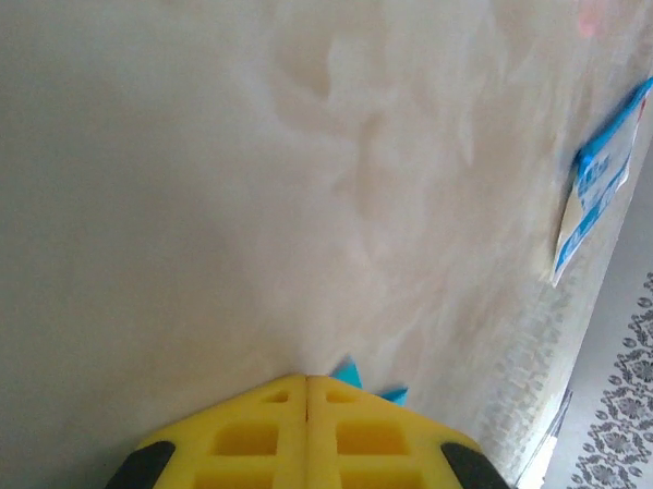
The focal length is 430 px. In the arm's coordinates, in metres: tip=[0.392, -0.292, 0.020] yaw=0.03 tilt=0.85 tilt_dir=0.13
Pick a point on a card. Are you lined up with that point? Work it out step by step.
Card: at (593, 183)
Where the gripper would land if lowered straight down: (300, 392)
Offset right in the picture ~ 0.242 m
Offset up in the picture ~ 0.007 m
Picture right, in the arm's axes = (cos(yaw), sin(yaw)) = (cos(0.03), sin(0.03)) = (1.000, 0.030)
Picture up, in the arm's axes = (-sin(yaw), cos(yaw)) = (-0.030, 1.000)
Move = offset right * picture right + offset up * picture up = 0.242 * (1.000, 0.030) + 0.007 * (-0.030, 1.000) = (0.242, 0.014) m
New position = tip + move = (0.392, -0.292) + (0.242, 0.014) = (0.634, -0.278) m
Length of the move = sqrt(0.242**2 + 0.014**2) = 0.242 m
Lined up (within 0.02 m)? 0.242 >= 0.02, so no
